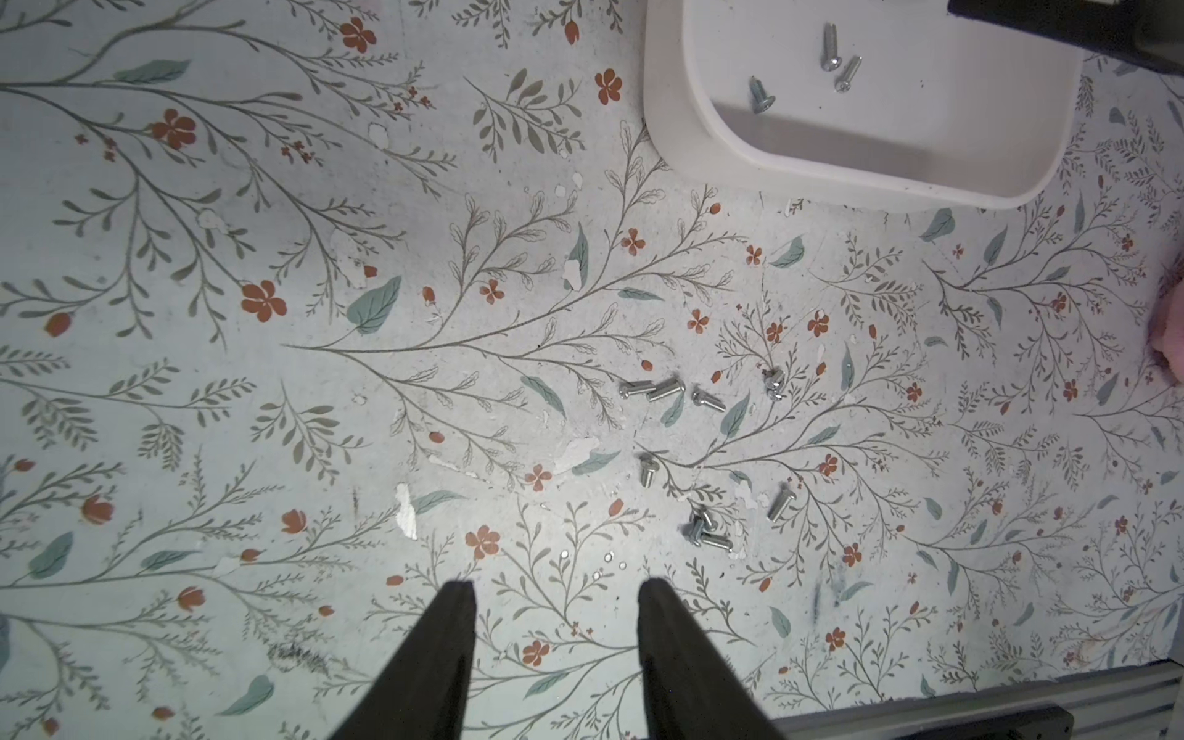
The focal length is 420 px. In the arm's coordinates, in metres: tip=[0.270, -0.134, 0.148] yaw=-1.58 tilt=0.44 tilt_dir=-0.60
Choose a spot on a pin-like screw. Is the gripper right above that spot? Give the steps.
Pin-like screw: at (832, 60)
Going straight down, the gripper lands at: (499, 437)
Gap right in the picture ≈ 0.201 m
Gap up in the picture ≈ 0.204 m
Picture right, in the arm's axes = (cos(yaw), sin(yaw)) = (cos(-1.58), sin(-1.58)) = (-0.009, -1.000)
Picture up, in the arm's axes = (-sin(yaw), cos(yaw)) = (1.000, -0.009)
Move = gap right · picture right + gap up · picture up = 0.201 · (-0.009, -1.000) + 0.204 · (1.000, -0.009) = (0.202, -0.203) m
Goal = tip + move = (0.270, -0.134) + (0.202, -0.203) = (0.472, -0.337) m
Distance to move = √(0.202² + (-0.203)²) = 0.286 m
Lined up (within 0.02 m)? 0.286 ≥ 0.02, so no
